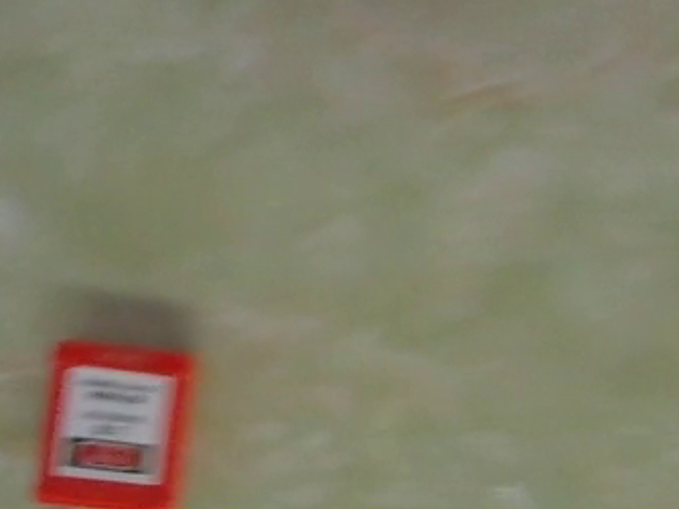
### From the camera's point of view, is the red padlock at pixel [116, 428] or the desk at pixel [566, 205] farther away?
The desk

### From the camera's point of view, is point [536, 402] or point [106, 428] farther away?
Point [536, 402]

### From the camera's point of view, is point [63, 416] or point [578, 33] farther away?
Point [578, 33]

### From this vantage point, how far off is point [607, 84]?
0.265 m

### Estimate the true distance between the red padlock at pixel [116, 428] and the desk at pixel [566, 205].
0.155 m

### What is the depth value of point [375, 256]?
0.252 m

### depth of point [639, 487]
0.254 m

